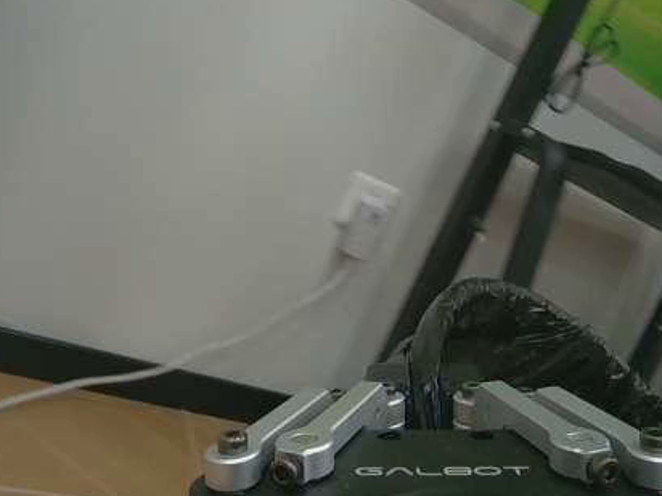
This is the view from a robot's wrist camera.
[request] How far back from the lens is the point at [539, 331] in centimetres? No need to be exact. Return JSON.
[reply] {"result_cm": 30}
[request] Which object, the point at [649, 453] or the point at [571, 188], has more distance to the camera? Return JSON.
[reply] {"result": "point at [571, 188]"}
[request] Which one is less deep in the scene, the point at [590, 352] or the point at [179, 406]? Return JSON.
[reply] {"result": "point at [590, 352]"}
